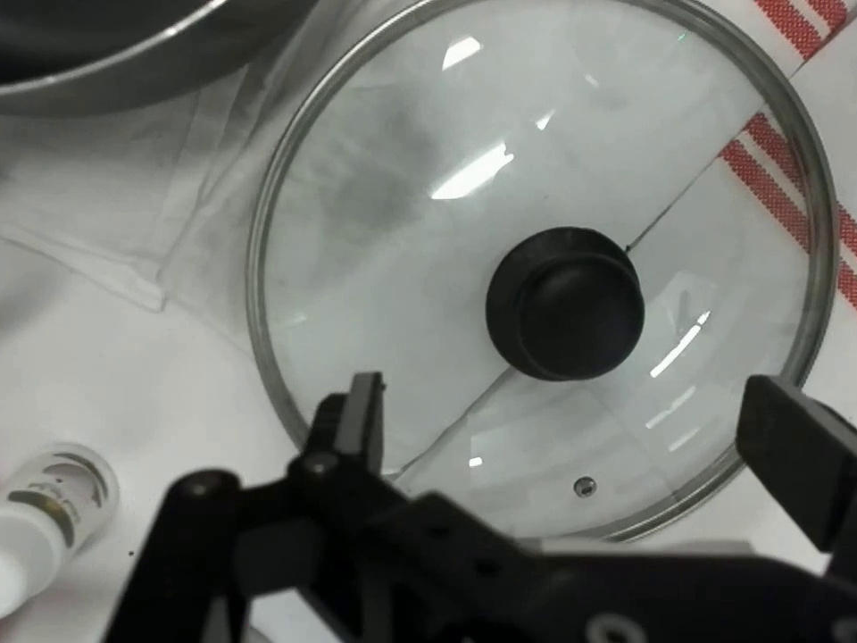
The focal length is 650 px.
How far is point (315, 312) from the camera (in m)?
0.284
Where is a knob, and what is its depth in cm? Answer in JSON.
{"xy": [578, 307], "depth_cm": 23.4}
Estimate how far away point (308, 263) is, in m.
0.280
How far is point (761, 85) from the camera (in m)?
0.272
